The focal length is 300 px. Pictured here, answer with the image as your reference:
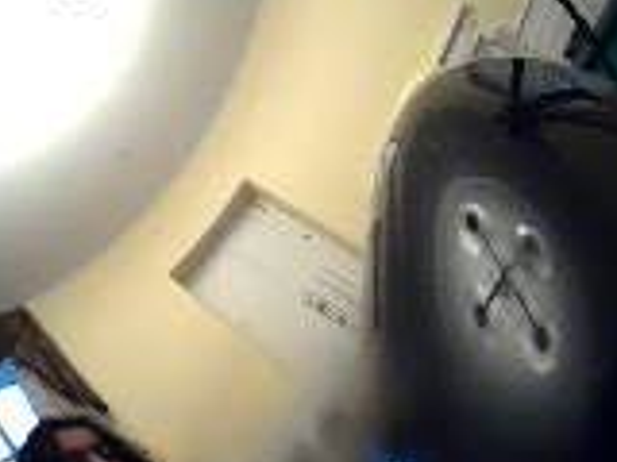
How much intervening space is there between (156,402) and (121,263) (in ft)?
5.494

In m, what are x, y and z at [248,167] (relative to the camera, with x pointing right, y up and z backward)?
(-0.725, 0.794, -3.603)

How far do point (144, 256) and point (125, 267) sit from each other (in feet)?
0.881

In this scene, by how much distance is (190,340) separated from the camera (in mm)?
2726

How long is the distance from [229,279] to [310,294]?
96.5 cm

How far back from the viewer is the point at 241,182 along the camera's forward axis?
3573 mm

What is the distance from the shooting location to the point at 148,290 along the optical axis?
115.91 inches

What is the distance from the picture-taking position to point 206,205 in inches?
138.56

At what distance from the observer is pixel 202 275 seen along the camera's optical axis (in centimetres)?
338.9

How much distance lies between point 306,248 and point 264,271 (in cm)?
58.6

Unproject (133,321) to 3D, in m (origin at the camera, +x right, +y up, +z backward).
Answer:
(-1.785, -0.923, -2.661)

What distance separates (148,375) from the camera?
7.704 feet

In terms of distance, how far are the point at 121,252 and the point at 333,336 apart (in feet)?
8.783

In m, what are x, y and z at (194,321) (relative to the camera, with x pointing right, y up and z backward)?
(-1.173, -0.942, -2.880)

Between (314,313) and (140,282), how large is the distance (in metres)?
1.973

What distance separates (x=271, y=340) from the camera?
119.81 inches

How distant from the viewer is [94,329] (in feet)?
8.025

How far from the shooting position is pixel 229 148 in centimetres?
364.4
